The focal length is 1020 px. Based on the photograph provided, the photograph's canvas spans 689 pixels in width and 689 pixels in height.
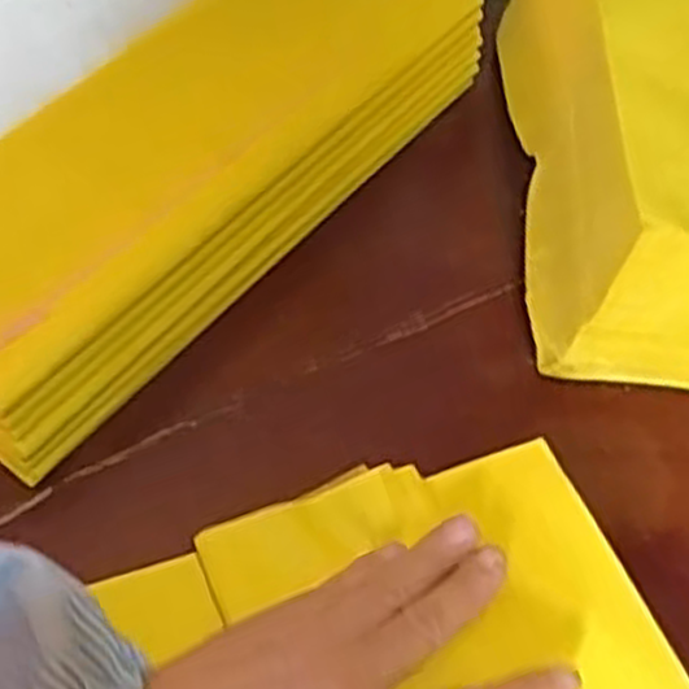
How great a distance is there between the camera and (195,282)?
475mm

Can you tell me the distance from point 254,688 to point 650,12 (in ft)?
1.036

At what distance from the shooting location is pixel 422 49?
0.555 meters

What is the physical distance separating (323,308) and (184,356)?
76mm

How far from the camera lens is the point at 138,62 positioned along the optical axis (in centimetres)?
52.8

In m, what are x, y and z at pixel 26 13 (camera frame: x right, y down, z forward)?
(-0.219, -0.229, 0.688)

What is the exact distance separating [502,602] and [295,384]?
0.149 m

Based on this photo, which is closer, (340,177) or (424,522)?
(424,522)

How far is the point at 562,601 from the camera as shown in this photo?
41.8 centimetres

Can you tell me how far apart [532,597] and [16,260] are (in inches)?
11.86

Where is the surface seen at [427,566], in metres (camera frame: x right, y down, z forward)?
(0.032, 0.088, 0.408)

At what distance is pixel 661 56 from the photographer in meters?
0.434

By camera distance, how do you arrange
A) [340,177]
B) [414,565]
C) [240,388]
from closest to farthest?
1. [414,565]
2. [240,388]
3. [340,177]

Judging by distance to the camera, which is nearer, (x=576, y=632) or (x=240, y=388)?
(x=576, y=632)

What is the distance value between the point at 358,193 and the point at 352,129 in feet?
0.149

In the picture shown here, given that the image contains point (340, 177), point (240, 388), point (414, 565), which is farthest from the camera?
point (340, 177)

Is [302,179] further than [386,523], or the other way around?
[302,179]

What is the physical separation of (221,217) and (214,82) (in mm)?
116

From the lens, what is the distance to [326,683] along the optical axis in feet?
1.149

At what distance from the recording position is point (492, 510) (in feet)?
1.439

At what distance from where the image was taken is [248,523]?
1.365 feet

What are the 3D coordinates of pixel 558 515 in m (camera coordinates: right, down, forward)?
(0.089, 0.072, 0.442)

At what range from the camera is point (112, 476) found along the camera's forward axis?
0.462 meters
